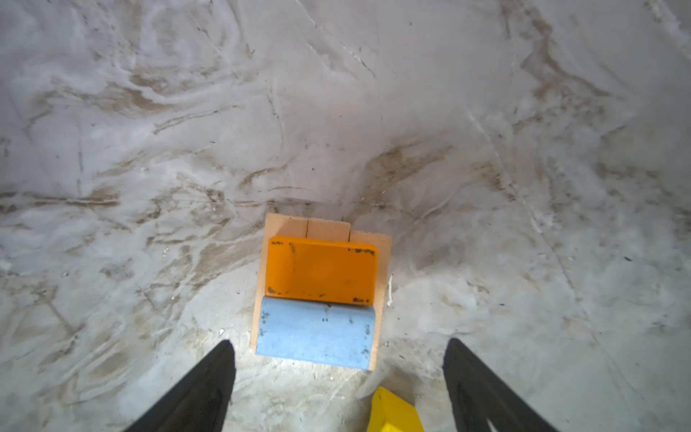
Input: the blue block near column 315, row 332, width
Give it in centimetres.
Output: 3.0 centimetres
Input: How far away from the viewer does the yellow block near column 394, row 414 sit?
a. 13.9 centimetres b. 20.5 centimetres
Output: a.
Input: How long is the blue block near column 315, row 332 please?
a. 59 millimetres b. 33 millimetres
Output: a.
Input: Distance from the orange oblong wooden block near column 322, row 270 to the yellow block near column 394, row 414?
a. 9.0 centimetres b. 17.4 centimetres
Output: a.
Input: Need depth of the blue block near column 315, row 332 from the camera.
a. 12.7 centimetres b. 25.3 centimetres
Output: a.
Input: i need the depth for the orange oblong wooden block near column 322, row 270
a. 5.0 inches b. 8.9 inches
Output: a.
